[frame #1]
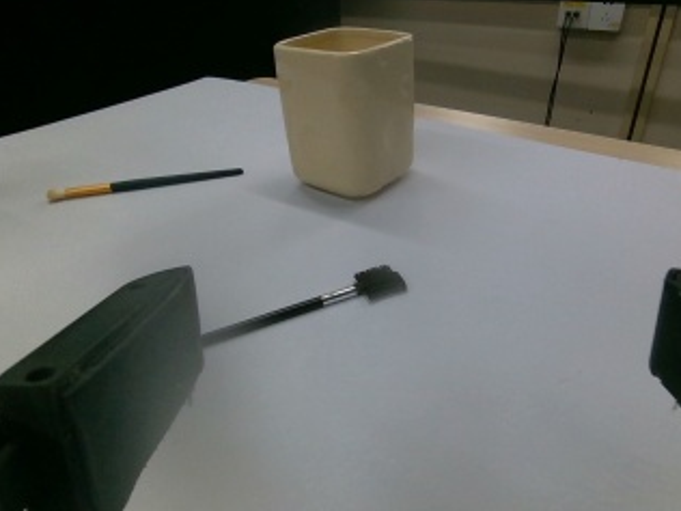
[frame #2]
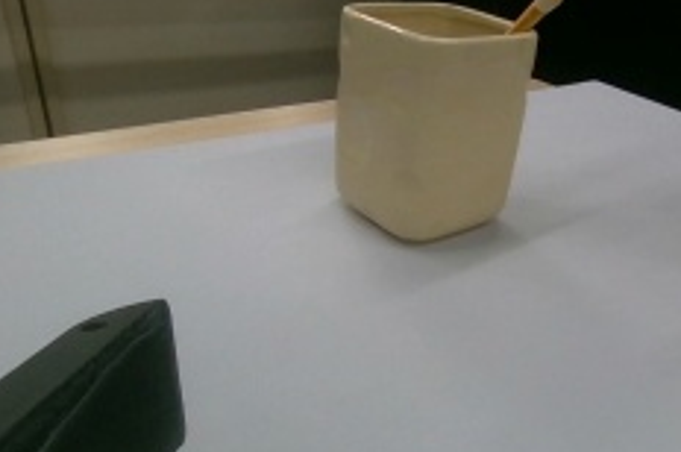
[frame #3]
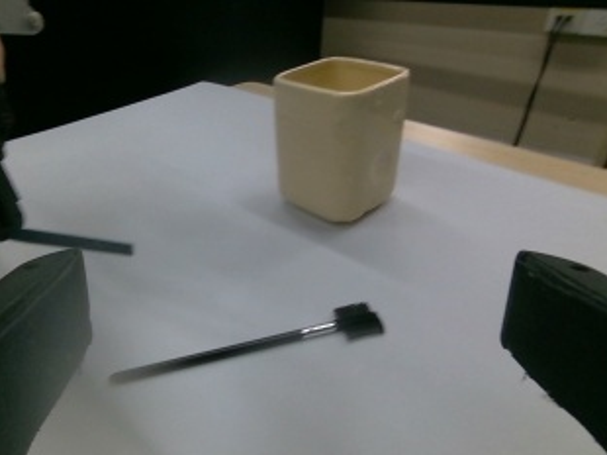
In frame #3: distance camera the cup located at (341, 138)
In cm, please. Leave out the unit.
30.0

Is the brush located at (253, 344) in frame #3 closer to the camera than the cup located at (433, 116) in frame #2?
Yes

